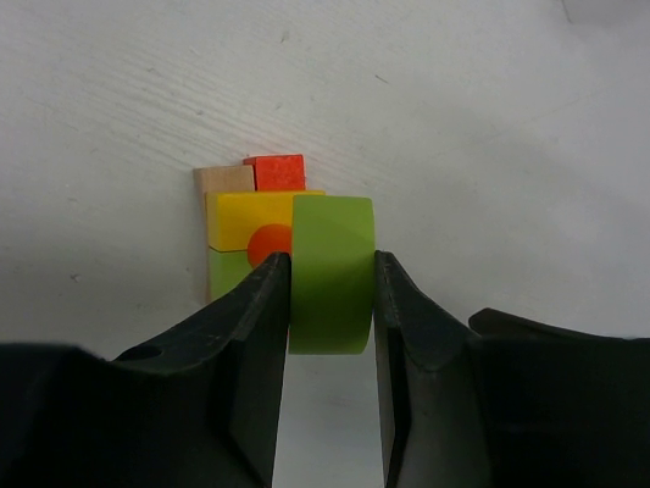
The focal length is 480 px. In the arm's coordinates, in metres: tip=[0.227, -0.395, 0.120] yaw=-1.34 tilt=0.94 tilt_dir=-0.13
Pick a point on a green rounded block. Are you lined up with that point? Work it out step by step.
Green rounded block: at (331, 315)
Spot straight below the gripper: (326, 287)
Offset right in the image ≈ -0.004 m
Offset up in the image ≈ -0.006 m
Image right, in the arm's axes = (cos(yaw), sin(yaw)) = (cos(-1.34), sin(-1.34)) = (0.229, -0.973)
Image up, in the arm's axes = (-sin(yaw), cos(yaw)) = (0.973, 0.229)
Move = offset right × image right + offset up × image up = -0.004 × (0.229, -0.973) + (-0.006) × (0.973, 0.229) = (-0.007, 0.003) m
New position = tip + move = (0.227, -0.395) + (-0.007, 0.003) = (0.220, -0.392) m
Distance to move = √((-0.007)² + 0.003²) = 0.008 m
Lined up (within 0.02 m)? 0.008 < 0.02, so yes
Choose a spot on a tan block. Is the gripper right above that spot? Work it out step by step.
Tan block: at (223, 178)
Spot straight below the gripper: (326, 287)
Offset right in the image ≈ -0.013 m
Offset up in the image ≈ 0.039 m
Image right, in the arm's axes = (cos(yaw), sin(yaw)) = (cos(-1.34), sin(-1.34)) = (0.229, -0.973)
Image up, in the arm's axes = (-sin(yaw), cos(yaw)) = (0.973, 0.229)
Move = offset right × image right + offset up × image up = -0.013 × (0.229, -0.973) + 0.039 × (0.973, 0.229) = (0.035, 0.022) m
New position = tip + move = (0.227, -0.395) + (0.035, 0.022) = (0.262, -0.373) m
Distance to move = √(0.035² + 0.022²) = 0.041 m
Lined up (within 0.02 m)? 0.041 ≥ 0.02, so no
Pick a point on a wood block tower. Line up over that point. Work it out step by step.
Wood block tower: at (254, 220)
Spot straight below the gripper: (326, 287)
Offset right in the image ≈ -0.006 m
Offset up in the image ≈ 0.020 m
Image right, in the arm's axes = (cos(yaw), sin(yaw)) = (cos(-1.34), sin(-1.34)) = (0.229, -0.973)
Image up, in the arm's axes = (-sin(yaw), cos(yaw)) = (0.973, 0.229)
Move = offset right × image right + offset up × image up = -0.006 × (0.229, -0.973) + 0.020 × (0.973, 0.229) = (0.018, 0.010) m
New position = tip + move = (0.227, -0.395) + (0.018, 0.010) = (0.245, -0.385) m
Distance to move = √(0.018² + 0.010²) = 0.021 m
Lined up before the move (within 0.02 m)? 0.021 ≥ 0.02, so no
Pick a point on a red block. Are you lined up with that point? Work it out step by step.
Red block: at (276, 171)
Spot straight below the gripper: (326, 287)
Offset right in the image ≈ 0.011 m (measured parallel to the ground, though from here the point appears left of the landing spot)
Offset up in the image ≈ 0.045 m
Image right, in the arm's axes = (cos(yaw), sin(yaw)) = (cos(-1.34), sin(-1.34)) = (0.229, -0.973)
Image up, in the arm's axes = (-sin(yaw), cos(yaw)) = (0.973, 0.229)
Move = offset right × image right + offset up × image up = 0.011 × (0.229, -0.973) + 0.045 × (0.973, 0.229) = (0.046, 0.000) m
New position = tip + move = (0.227, -0.395) + (0.046, 0.000) = (0.273, -0.395) m
Distance to move = √(0.046² + 0.000²) = 0.046 m
Lined up (within 0.02 m)? 0.046 ≥ 0.02, so no
